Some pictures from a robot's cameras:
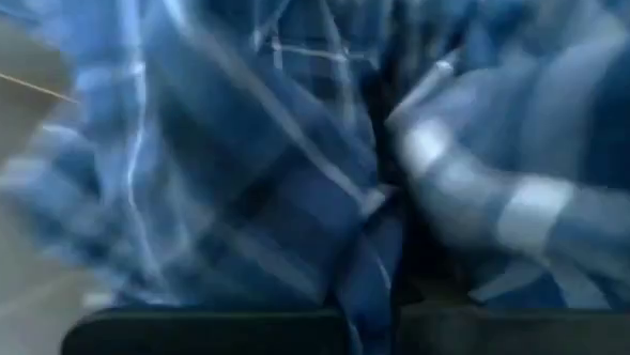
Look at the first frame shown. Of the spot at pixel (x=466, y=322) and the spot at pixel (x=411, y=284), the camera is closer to the spot at pixel (x=466, y=322).
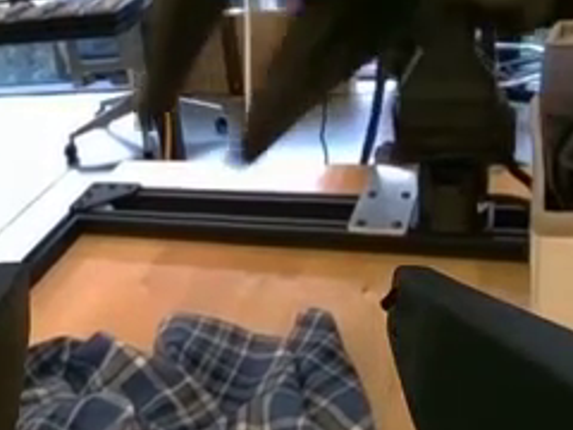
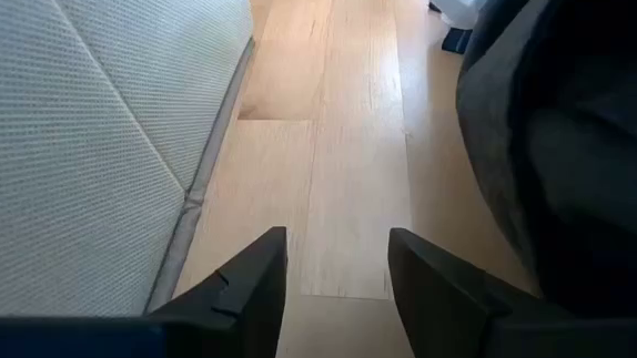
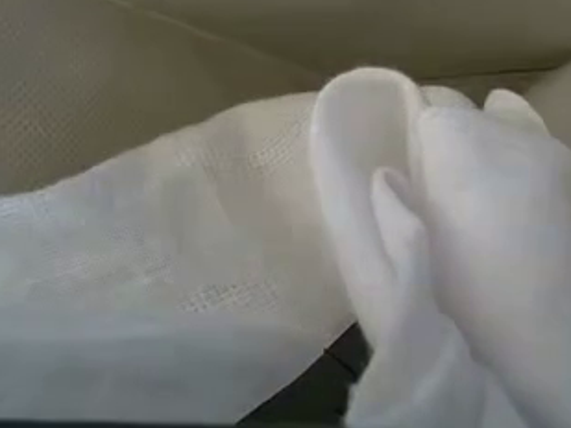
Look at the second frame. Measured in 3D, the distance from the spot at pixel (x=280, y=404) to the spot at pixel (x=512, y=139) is 27.5 cm.
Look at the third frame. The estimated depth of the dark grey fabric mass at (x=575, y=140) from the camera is 7.9 cm.
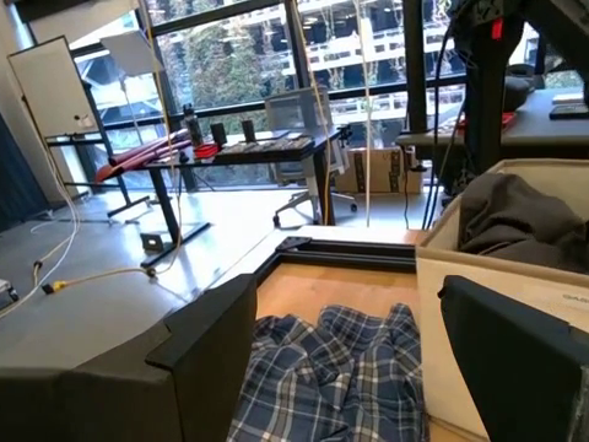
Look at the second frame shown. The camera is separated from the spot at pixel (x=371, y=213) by 75.8 cm.
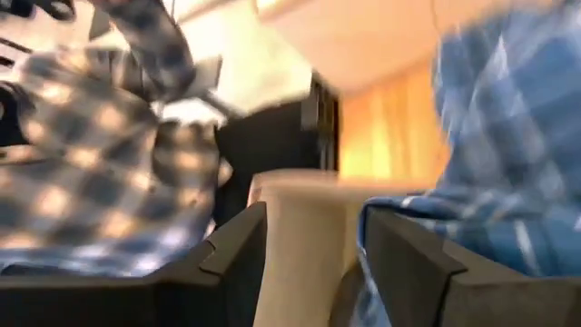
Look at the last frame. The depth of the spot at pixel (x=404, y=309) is 7.6 cm.
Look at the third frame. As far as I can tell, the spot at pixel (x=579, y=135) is 7.9 cm from the camera.
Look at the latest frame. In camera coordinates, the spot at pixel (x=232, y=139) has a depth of 53.0 cm.
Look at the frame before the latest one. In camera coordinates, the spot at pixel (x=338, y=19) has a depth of 331.9 cm.
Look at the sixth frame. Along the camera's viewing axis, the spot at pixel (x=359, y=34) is 31.0 cm out.
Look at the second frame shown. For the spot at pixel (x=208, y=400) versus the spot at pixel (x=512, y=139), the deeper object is the spot at pixel (x=512, y=139).
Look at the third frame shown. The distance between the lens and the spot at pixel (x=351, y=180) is 18.1 cm.
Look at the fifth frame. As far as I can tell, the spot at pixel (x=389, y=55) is 330.1 cm from the camera.
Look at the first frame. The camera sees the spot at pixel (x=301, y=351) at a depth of 3.4 cm.
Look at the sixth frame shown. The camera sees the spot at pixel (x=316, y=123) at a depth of 40.0 cm.
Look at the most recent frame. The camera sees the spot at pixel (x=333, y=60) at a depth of 34.8 cm.
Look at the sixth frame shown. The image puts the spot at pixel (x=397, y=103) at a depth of 38.4 cm.
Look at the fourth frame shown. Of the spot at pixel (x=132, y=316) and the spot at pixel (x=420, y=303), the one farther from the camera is the spot at pixel (x=132, y=316).
